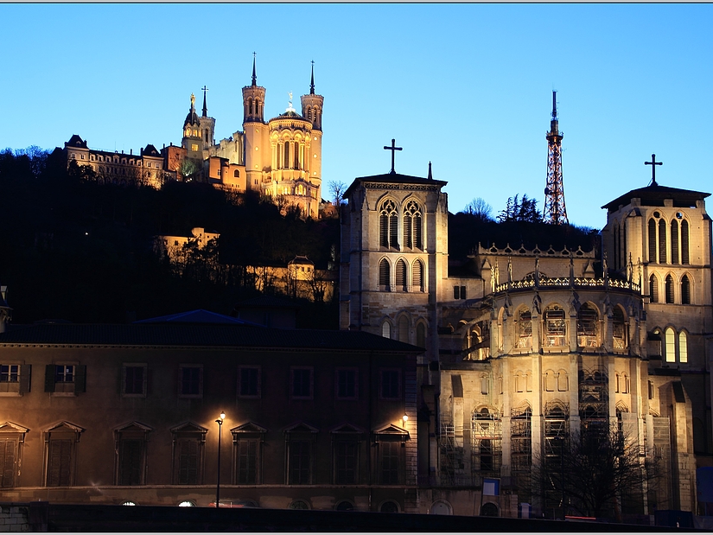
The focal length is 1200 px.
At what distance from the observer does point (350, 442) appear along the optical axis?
6526cm

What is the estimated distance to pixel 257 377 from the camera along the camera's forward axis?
6517cm

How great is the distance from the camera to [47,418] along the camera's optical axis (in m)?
62.3

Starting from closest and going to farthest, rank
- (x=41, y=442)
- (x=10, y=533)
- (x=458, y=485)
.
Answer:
(x=10, y=533) → (x=41, y=442) → (x=458, y=485)

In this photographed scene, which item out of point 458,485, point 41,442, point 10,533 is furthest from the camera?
point 458,485

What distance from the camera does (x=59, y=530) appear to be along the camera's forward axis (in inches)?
1830

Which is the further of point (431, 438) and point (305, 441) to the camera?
point (431, 438)

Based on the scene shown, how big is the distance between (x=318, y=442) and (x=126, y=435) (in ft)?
33.5

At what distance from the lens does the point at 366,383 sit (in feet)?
218

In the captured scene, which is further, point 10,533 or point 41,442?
point 41,442

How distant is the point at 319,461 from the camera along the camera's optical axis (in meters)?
64.5

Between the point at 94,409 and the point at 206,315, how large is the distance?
12613mm

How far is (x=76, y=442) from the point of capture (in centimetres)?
6194

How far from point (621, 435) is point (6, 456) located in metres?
38.8

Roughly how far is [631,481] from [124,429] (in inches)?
1248

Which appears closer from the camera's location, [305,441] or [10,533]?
[10,533]

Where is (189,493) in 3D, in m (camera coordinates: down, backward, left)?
(11.68, -62.05, 8.64)

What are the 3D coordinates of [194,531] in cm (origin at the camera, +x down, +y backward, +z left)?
(1037, -4715, 639)

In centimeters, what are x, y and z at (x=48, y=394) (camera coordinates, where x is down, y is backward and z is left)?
(664, -6264, 1607)

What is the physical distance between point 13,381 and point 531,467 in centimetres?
3454

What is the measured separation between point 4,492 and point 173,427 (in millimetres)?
9000

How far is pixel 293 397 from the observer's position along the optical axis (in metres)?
65.3

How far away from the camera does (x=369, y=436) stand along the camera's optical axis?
65496 millimetres
